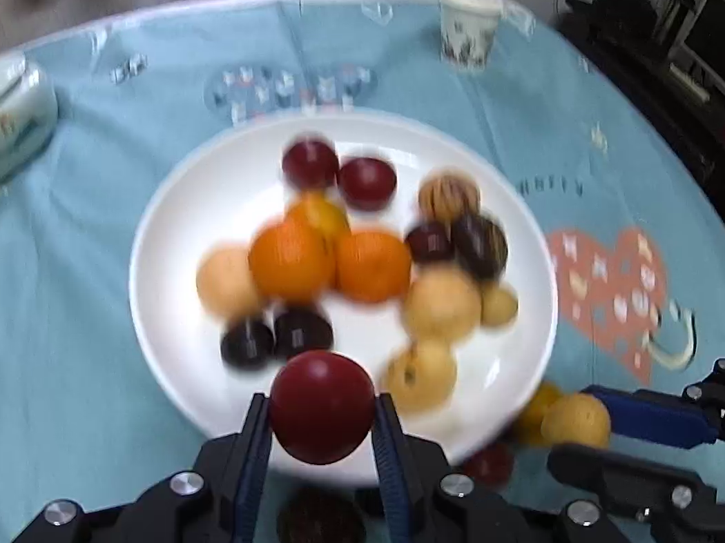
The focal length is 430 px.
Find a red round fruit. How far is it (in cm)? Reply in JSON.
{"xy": [322, 408], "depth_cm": 10.9}
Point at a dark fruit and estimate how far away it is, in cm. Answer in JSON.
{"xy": [320, 525], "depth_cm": 17.6}
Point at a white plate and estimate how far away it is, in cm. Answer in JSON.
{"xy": [182, 245], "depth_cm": 25.3}
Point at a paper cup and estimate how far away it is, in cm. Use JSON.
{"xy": [469, 28], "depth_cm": 35.7}
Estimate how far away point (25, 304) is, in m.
0.236
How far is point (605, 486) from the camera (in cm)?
9.8
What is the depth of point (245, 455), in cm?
9.5
